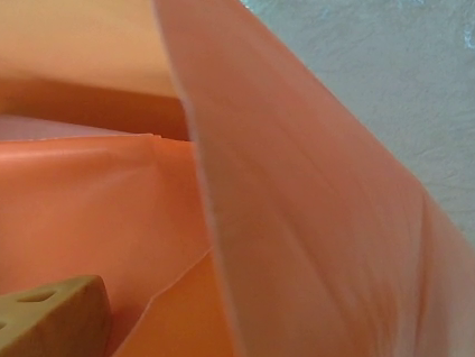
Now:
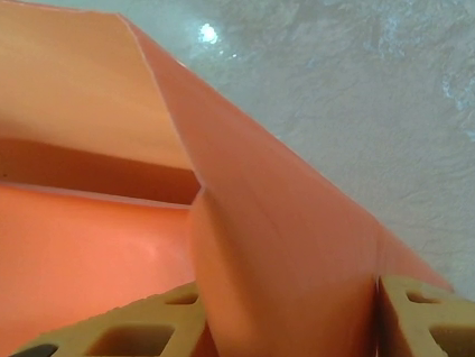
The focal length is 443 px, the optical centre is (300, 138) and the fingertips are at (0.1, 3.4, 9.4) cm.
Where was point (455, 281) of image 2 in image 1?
[471, 241]
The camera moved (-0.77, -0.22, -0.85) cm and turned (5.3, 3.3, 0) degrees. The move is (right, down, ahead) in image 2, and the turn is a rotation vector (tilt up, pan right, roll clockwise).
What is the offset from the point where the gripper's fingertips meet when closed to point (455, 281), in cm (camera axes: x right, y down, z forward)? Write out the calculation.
Match in image 1: (471, 241)
Lens distortion: small
Without the rotation = (471, 241) rotated by (-5.3, -3.3, 0) degrees = (446, 283)
Shift in x = 446 − 455 = -9 px, too small to triangulate
Depth ≈ 21.2 cm
Right of the camera = (x − centre x) × depth / focal length = (455 − 300) × 21.2 / 443 = 7.4 cm
Down from the camera = (y − centre y) × depth / focal length = (281 − 138) × 21.2 / 443 = 6.8 cm
Offset = (right, down, depth) − fingertips = (7.4, 6.8, 21.2) − (0.1, 3.4, 9.4) = (7.3, 3.4, 11.8) cm
Between the fingers? no
